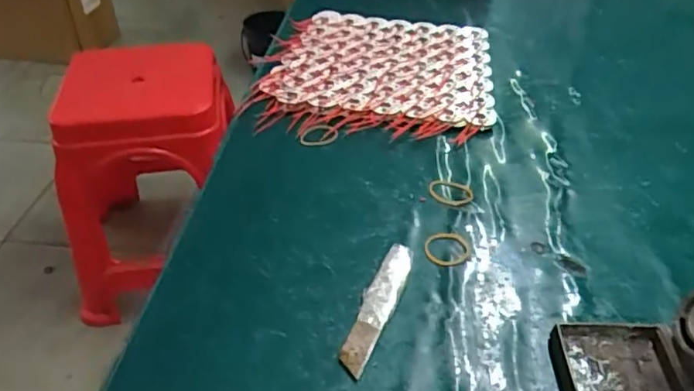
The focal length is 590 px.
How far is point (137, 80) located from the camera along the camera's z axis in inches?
42.02

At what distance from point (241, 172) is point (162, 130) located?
0.543 meters

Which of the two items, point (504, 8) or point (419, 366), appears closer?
point (419, 366)

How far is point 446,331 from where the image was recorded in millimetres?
379

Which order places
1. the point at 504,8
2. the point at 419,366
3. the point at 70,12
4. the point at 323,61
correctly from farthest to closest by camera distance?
1. the point at 70,12
2. the point at 504,8
3. the point at 323,61
4. the point at 419,366

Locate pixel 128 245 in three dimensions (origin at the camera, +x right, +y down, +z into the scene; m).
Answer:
(-0.513, 0.115, 1.399)

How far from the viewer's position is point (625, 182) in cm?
49.5

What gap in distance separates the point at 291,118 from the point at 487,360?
285 millimetres

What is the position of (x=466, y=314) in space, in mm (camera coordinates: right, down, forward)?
(80, 79, 389)

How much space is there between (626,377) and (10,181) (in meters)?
1.531

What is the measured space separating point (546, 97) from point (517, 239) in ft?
0.731

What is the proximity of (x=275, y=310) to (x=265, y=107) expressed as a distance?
23.1 cm

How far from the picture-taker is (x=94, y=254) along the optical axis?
112.2cm

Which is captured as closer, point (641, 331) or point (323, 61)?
point (641, 331)

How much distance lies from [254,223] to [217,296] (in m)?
0.067

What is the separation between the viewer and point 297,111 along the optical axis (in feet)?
1.827

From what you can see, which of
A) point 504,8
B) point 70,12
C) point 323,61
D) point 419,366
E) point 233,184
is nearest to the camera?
point 419,366

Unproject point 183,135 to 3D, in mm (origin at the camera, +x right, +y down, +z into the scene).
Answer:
(-271, -101, 980)

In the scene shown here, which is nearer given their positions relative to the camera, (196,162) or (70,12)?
(196,162)

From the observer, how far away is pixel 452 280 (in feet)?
1.348

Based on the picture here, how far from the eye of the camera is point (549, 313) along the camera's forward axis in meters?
0.390

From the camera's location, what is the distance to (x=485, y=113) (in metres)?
0.561

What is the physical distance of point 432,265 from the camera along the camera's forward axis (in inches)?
16.58
